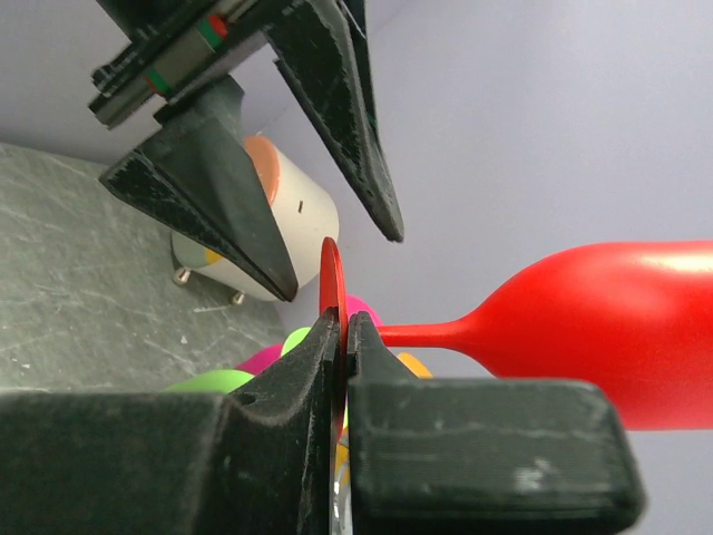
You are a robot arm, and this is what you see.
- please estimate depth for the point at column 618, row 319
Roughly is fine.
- ~0.15 metres
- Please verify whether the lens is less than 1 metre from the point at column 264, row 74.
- Yes
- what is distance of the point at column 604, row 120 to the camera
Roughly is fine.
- ~0.68 metres
